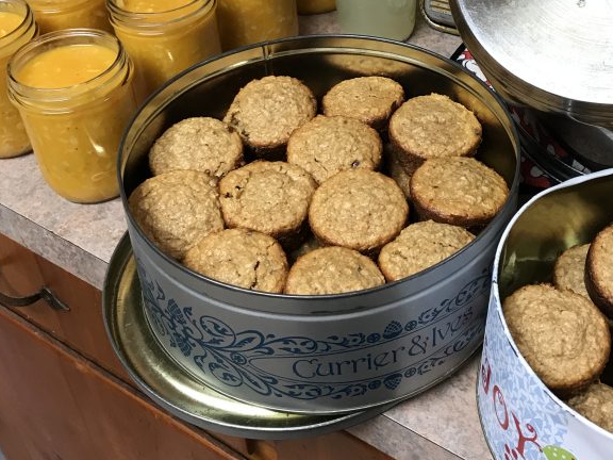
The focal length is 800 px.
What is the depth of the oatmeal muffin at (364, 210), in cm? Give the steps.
Endpoints: (308, 210), (409, 210)
Physical size ≈ 9.0 cm
Apparent size = 409 - 308 = 101 px
Depth = focal length × physical size / apparent size = 800 × 9.0 / 101 = 71.3 cm
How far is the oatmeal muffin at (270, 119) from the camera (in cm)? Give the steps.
Endpoints: (244, 144), (305, 84)
Physical size ≈ 8.7 cm
Apparent size = √((305 - 244)² + (144 - 84)²) = 86 px
Depth = focal length × physical size / apparent size = 800 × 8.7 / 86 = 80.9 cm
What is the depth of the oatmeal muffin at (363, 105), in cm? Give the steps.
Endpoints: (328, 90), (399, 107)
Physical size ≈ 7.5 cm
Apparent size = √((399 - 328)² + (107 - 90)²) = 73 px
Depth = focal length × physical size / apparent size = 800 × 7.5 / 73 = 82.2 cm
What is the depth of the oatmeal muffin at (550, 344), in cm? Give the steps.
Endpoints: (509, 333), (610, 333)
Physical size ≈ 7.4 cm
Apparent size = 610 - 509 = 101 px
Depth = focal length × physical size / apparent size = 800 × 7.4 / 101 = 58.6 cm
